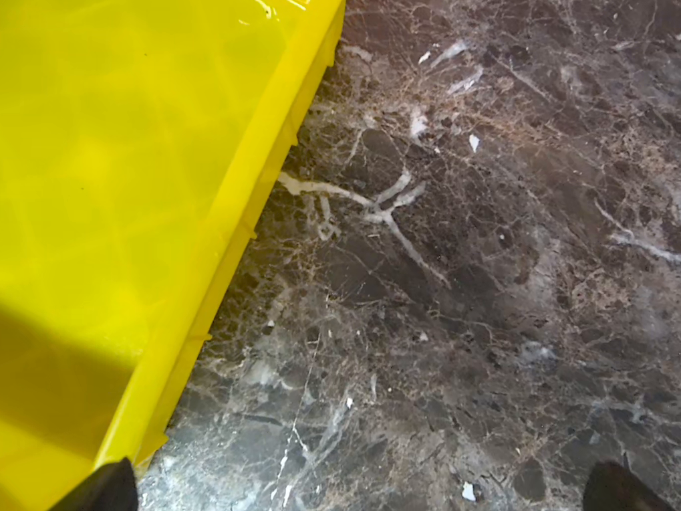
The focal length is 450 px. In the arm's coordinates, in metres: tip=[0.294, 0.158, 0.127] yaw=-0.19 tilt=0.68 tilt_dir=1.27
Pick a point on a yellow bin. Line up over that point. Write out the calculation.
Yellow bin: at (35, 7)
Where the gripper would land: (336, 397)
Offset right in the picture ≈ -0.145 m
Offset up in the picture ≈ 0.164 m
Picture right, in the arm's axes = (cos(yaw), sin(yaw)) = (cos(-0.19), sin(-0.19)) = (0.982, -0.189)
Picture up, in the arm's axes = (-sin(yaw), cos(yaw)) = (0.189, 0.982)
Move = offset right × picture right + offset up × picture up = -0.145 × (0.982, -0.189) + 0.164 × (0.189, 0.982) = (-0.111, 0.188) m
Goal = tip + move = (0.294, 0.158) + (-0.111, 0.188) = (0.183, 0.346) m
Length of the move = √((-0.111)² + 0.188²) = 0.218 m
Lined up to begin with (within 0.02 m)? 0.218 ≥ 0.02, so no
